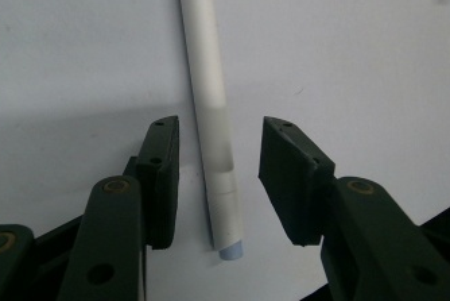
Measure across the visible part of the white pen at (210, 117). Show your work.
True size: about 1.3 cm
Endpoints: (196, 119), (227, 115)
Size in the image = sqrt((227 - 196)^2 + (119 - 115)^2) = 31 px
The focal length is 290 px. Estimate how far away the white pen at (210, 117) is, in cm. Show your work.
Distance = focal length * true size / size in the image = 290 * 1.3 / 31 = 12.2 cm
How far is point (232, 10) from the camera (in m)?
0.129
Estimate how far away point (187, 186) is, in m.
0.118
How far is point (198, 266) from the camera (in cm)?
12.1
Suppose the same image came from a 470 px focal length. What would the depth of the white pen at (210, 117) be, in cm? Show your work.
Distance = focal length * true size / size in the image = 470 * 1.3 / 31 = 19.7 cm
